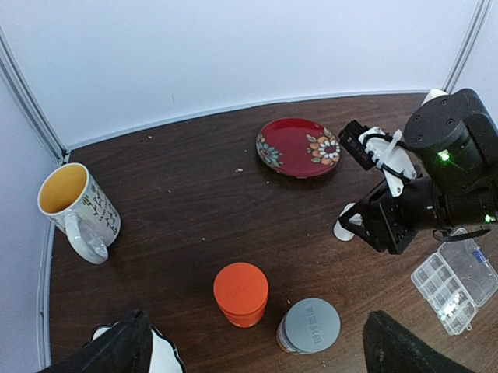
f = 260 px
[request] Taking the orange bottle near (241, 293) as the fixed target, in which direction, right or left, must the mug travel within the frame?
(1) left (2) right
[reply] 2
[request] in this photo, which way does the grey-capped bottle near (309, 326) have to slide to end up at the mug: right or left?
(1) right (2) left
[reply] 2
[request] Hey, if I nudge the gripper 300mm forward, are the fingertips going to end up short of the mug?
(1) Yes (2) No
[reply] 2
